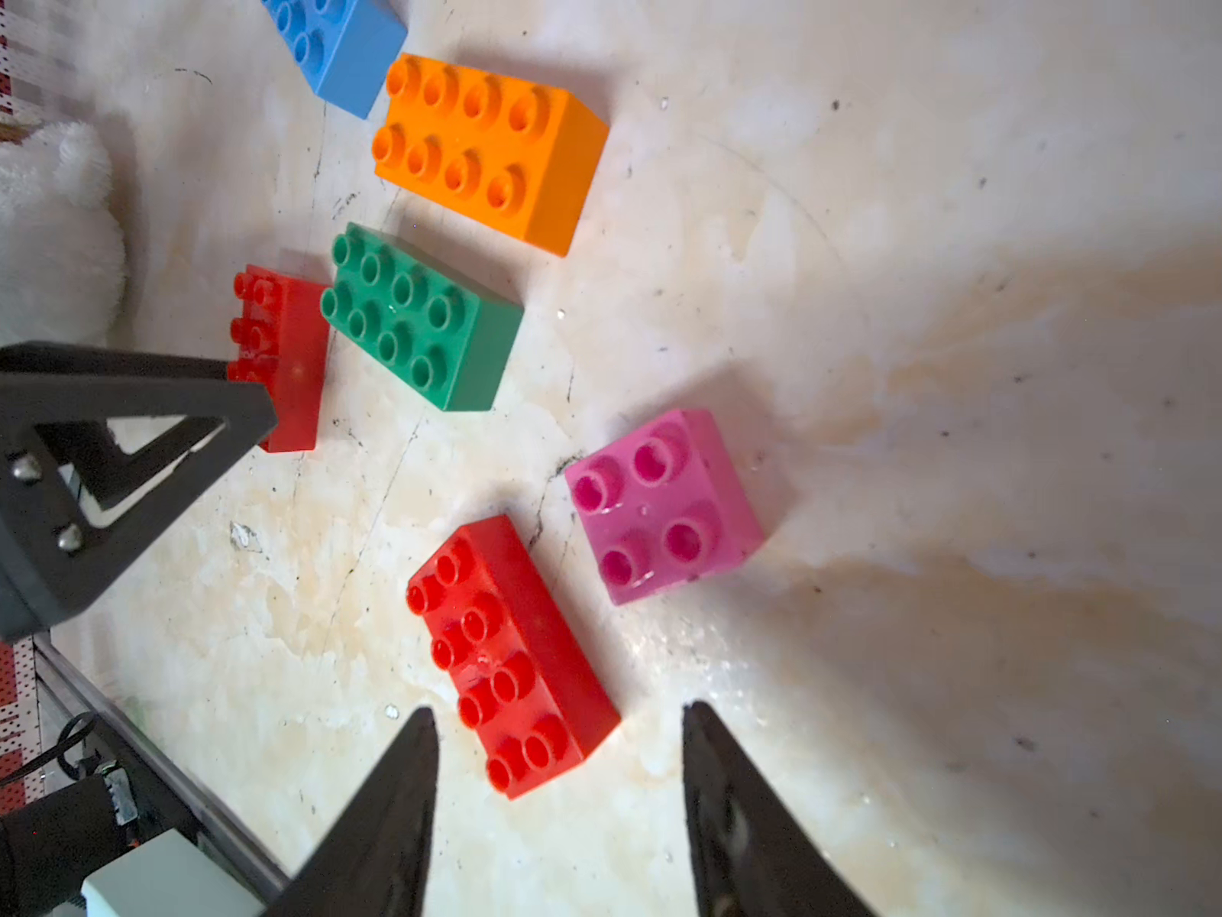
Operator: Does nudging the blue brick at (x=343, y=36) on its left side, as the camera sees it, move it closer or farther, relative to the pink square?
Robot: Closer.
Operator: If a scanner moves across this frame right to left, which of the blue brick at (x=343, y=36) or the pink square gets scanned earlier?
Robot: The pink square.
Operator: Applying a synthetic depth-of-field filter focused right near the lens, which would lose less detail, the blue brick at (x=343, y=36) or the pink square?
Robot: The pink square.
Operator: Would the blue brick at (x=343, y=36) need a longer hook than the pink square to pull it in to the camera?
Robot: Yes.
